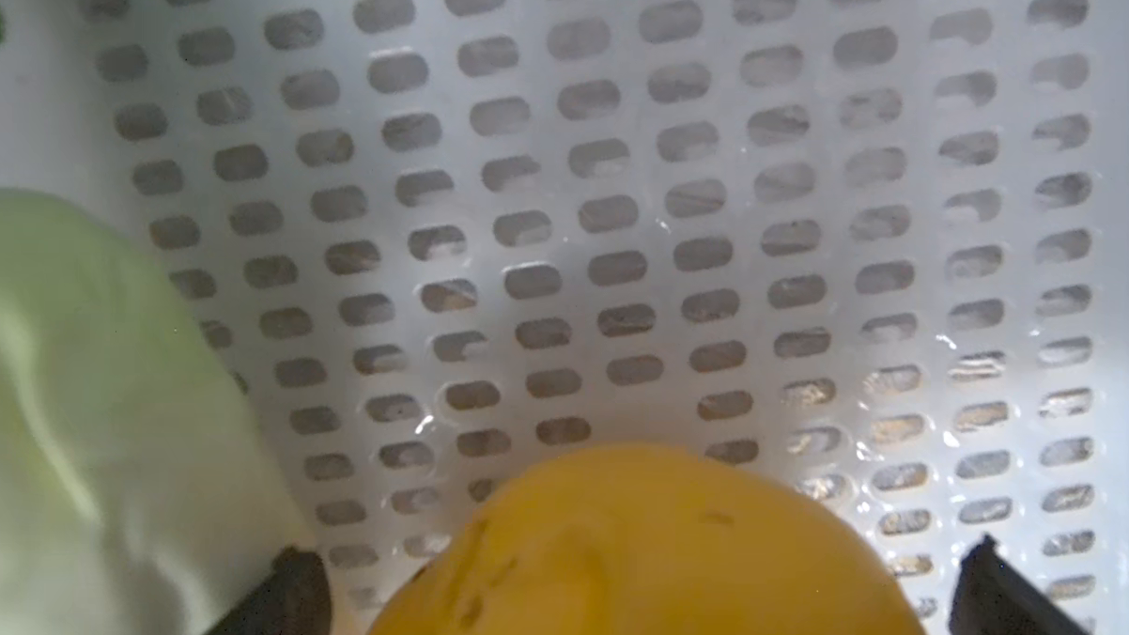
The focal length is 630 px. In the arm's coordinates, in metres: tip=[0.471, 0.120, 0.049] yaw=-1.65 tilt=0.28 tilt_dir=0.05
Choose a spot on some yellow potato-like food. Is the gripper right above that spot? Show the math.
Yellow potato-like food: at (672, 599)
Going straight down, the gripper lands at: (636, 587)
Error right in the picture ≈ 0.005 m
Error up in the picture ≈ 0.011 m
Picture right, in the arm's axes = (cos(yaw), sin(yaw)) = (cos(-1.65), sin(-1.65)) = (-0.079, -0.997)
Picture up, in the arm's axes = (-sin(yaw), cos(yaw)) = (0.997, -0.079)
Move = error right × picture right + error up × picture up = 0.005 × (-0.079, -0.997) + 0.011 × (0.997, -0.079) = (0.011, -0.006) m
Target = tip + move = (0.471, 0.120) + (0.011, -0.006) = (0.482, 0.114) m
Length of the move = √(0.011² + (-0.006)²) = 0.013 m
Lined up (within 0.02 m)? 0.013 < 0.02, so yes
